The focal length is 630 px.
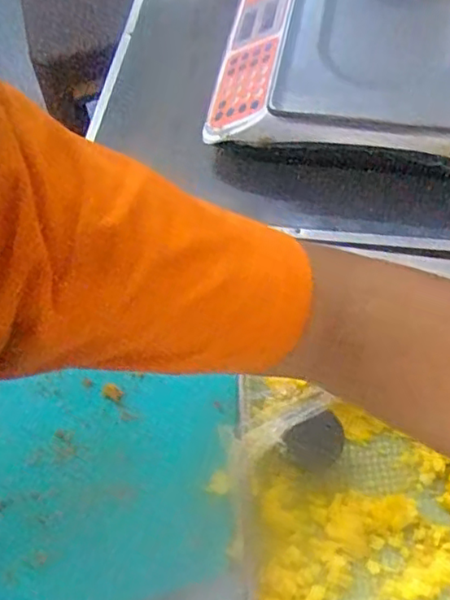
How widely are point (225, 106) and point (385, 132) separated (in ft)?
0.65

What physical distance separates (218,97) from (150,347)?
1.717 ft

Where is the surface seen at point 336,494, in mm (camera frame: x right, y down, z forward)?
(97, 167, 551)

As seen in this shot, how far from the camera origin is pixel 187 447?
577mm

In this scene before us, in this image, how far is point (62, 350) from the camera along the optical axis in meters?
0.29

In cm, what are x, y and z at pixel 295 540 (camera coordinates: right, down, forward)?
(6.0, 20.0, 53.8)

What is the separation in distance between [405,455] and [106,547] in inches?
10.64

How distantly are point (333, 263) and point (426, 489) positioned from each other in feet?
1.02

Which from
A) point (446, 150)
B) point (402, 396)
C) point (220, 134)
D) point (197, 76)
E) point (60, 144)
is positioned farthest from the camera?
point (197, 76)

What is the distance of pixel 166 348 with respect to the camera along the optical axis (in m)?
0.29

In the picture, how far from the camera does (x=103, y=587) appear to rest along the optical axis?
1.781 feet

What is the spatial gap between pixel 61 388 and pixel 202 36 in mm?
718

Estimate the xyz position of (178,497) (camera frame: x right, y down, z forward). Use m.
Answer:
(-0.040, 0.171, 0.565)

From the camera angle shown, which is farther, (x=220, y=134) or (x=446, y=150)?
(x=220, y=134)

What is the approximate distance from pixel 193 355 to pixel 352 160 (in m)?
0.45

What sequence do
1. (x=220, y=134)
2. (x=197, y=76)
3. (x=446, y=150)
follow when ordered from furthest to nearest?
(x=197, y=76) > (x=220, y=134) > (x=446, y=150)

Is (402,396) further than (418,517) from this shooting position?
No

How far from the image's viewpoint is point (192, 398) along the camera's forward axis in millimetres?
590

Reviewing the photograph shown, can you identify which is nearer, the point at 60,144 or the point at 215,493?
the point at 60,144

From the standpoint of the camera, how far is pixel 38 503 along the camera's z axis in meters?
0.57

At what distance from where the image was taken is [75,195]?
266mm

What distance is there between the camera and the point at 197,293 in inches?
11.04

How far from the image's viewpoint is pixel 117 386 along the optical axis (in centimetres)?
60.7
